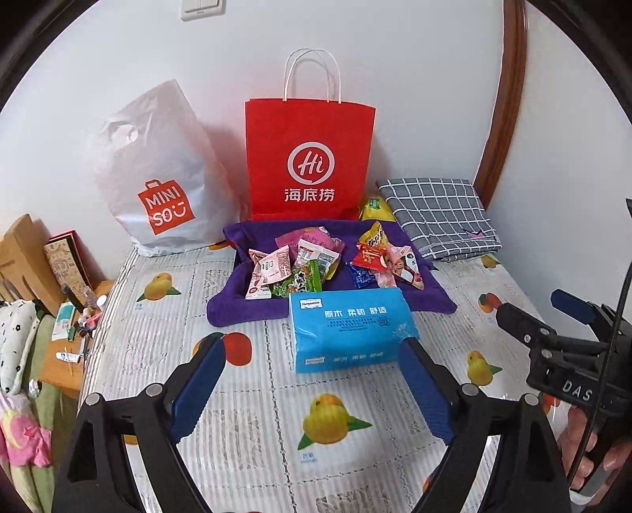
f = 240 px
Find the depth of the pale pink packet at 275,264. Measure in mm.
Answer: about 350 millimeters
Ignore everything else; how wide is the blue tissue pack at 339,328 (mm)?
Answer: about 97 millimeters
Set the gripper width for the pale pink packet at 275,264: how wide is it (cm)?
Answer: about 4.5 centimeters
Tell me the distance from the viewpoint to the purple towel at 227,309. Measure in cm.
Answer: about 31.5 centimeters
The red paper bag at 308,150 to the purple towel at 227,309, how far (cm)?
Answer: about 29.2 centimeters
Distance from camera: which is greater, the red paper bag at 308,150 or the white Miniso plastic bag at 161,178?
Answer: the red paper bag
